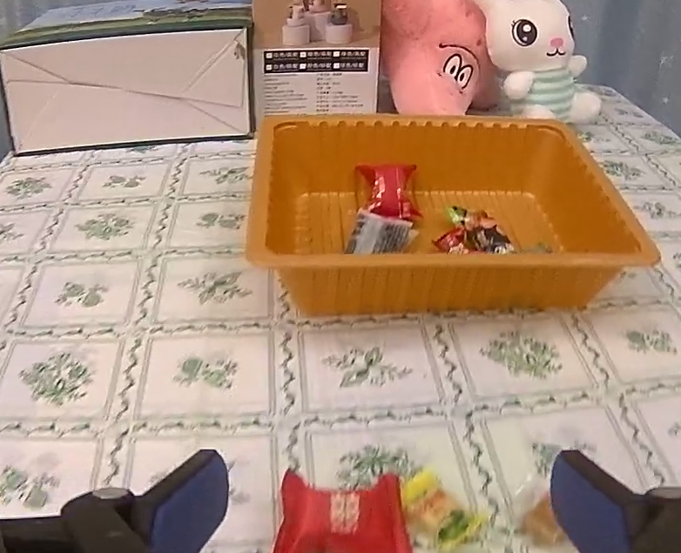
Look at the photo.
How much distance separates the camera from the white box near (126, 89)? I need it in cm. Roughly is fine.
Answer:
62 centimeters
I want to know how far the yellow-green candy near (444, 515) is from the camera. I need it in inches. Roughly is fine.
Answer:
12 inches
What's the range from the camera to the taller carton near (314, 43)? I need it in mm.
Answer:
638 millimeters
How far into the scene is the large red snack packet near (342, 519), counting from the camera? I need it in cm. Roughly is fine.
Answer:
28 centimeters
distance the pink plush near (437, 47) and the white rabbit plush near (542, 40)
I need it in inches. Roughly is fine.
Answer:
4 inches
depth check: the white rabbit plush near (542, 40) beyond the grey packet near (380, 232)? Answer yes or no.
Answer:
yes
